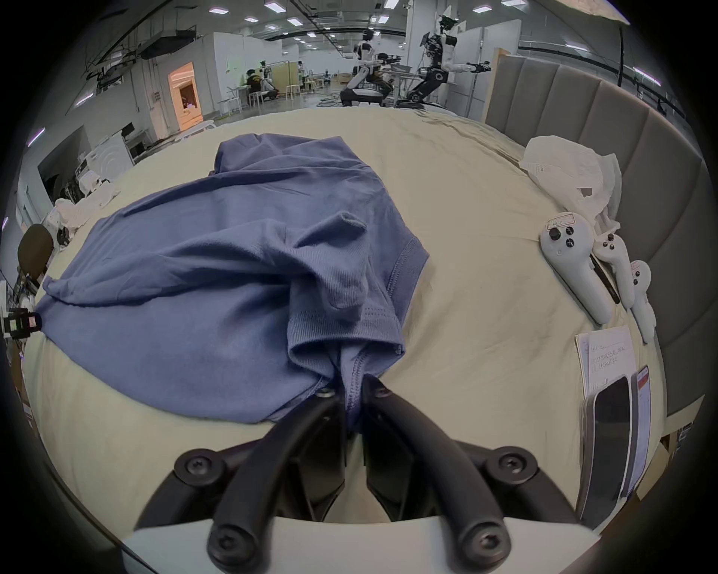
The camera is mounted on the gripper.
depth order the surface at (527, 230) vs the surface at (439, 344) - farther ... the surface at (527, 230)
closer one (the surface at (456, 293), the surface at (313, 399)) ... the surface at (313, 399)
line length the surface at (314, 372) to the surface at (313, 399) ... 0.030 metres
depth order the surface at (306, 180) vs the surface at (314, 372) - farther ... the surface at (306, 180)
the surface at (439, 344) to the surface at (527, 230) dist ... 0.192 metres
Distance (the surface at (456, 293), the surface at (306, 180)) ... 0.188 metres
